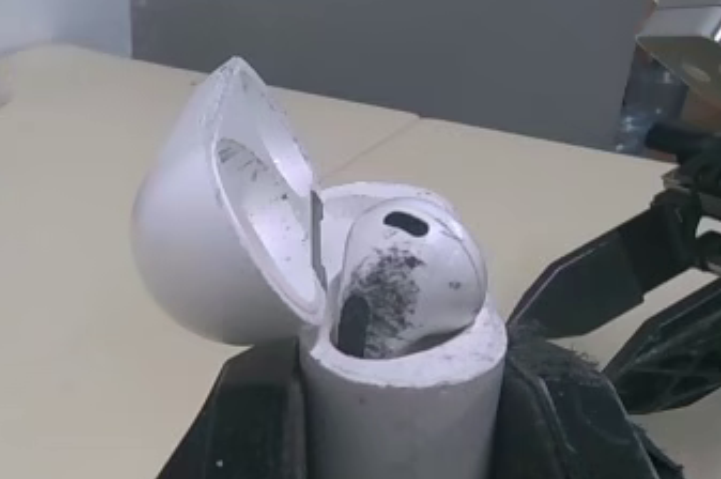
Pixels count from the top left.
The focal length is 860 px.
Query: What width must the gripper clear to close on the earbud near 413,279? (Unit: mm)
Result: In reality, the earbud near 413,279 is 14 millimeters wide.
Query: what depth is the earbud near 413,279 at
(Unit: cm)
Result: Relative to the camera, the earbud near 413,279 sits at a depth of 8.0 centimeters.
